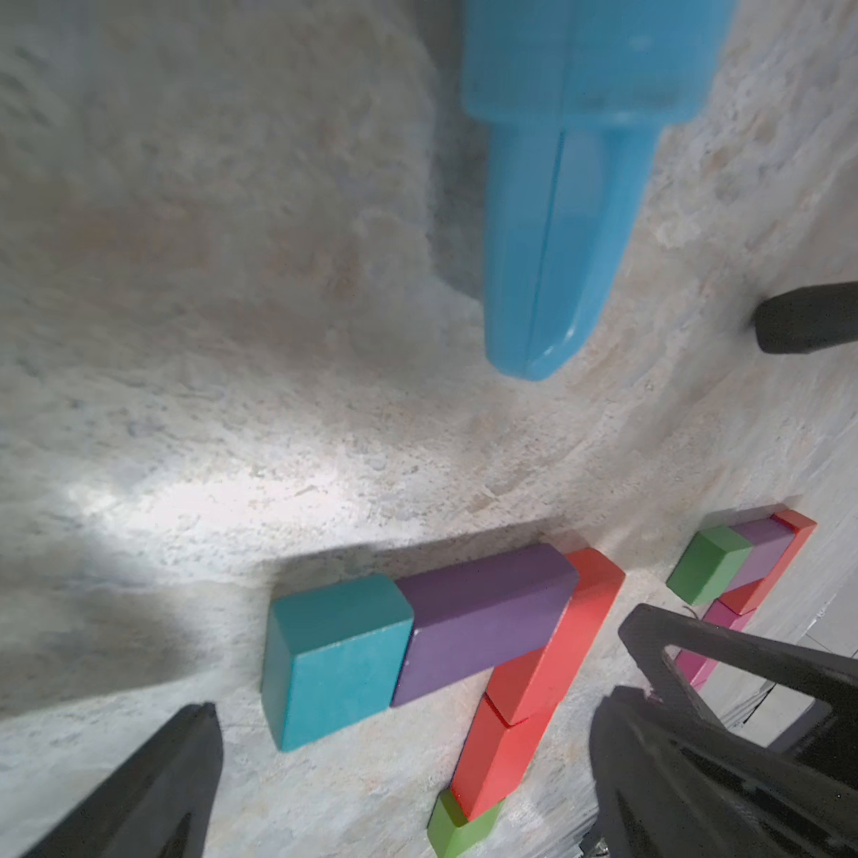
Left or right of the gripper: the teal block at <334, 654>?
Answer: left
